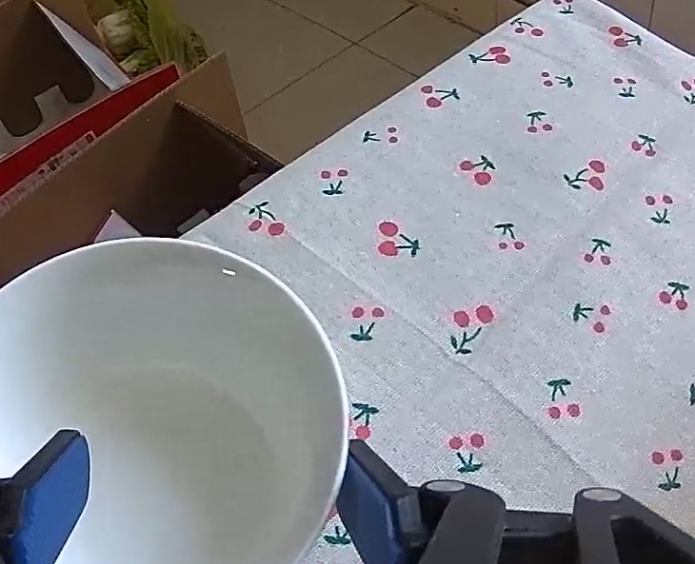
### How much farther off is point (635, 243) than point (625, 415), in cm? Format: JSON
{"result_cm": 3.3}

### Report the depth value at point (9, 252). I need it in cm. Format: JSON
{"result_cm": 57.3}

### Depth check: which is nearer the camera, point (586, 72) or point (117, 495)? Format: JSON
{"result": "point (117, 495)"}

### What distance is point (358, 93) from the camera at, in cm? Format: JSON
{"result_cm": 115.0}

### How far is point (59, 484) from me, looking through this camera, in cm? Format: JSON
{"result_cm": 11.0}

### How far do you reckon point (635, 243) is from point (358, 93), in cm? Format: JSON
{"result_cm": 96.6}

